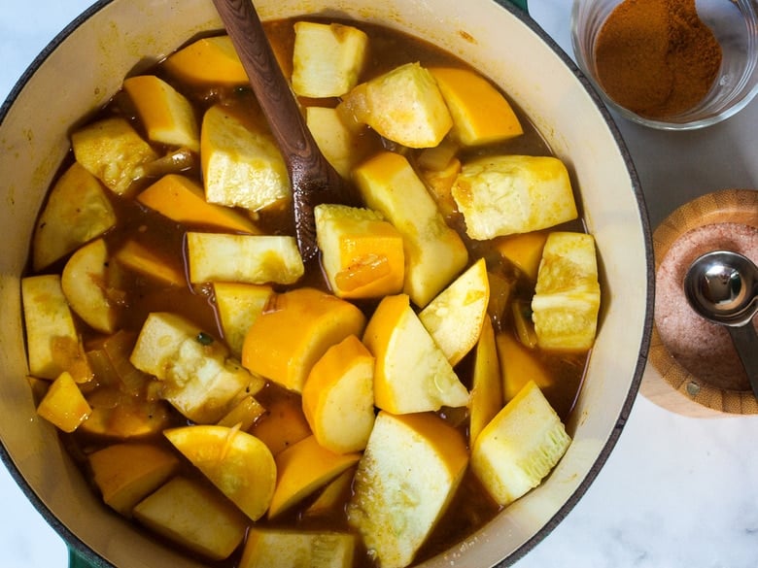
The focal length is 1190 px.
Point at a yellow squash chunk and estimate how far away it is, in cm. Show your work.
Pixel: (412, 223)
Edge pixels: (377, 155), (445, 285)
Size in pixels = sqrt((445 - 377)^2 + (285 - 155)^2) = 147 px
Physical size: about 5.6 cm
Depth = focal length * physical size / size in pixels = 1190 * 5.6 / 147 = 45.3 cm
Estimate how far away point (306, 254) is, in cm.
46.5
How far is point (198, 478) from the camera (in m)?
0.46
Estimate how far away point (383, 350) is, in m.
0.44
